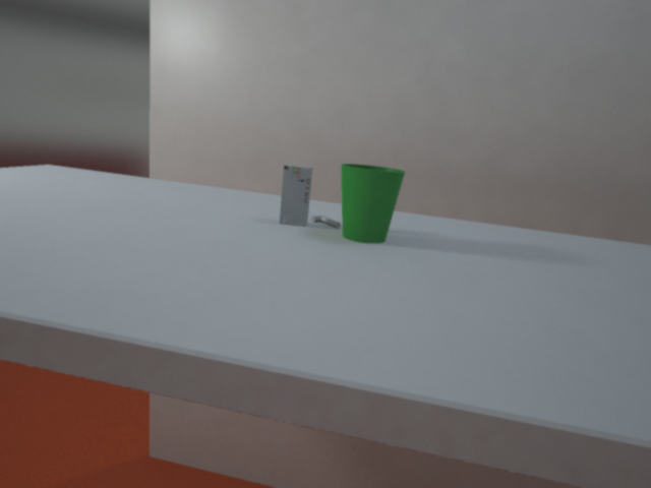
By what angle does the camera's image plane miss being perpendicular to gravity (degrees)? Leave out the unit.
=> 75
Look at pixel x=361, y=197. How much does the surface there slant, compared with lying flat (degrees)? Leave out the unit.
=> 82
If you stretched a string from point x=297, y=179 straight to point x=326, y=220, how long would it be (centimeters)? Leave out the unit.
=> 6.7
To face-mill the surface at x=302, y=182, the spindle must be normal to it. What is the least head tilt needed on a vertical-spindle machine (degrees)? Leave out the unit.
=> 90
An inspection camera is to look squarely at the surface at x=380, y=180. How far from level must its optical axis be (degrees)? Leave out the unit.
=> 8
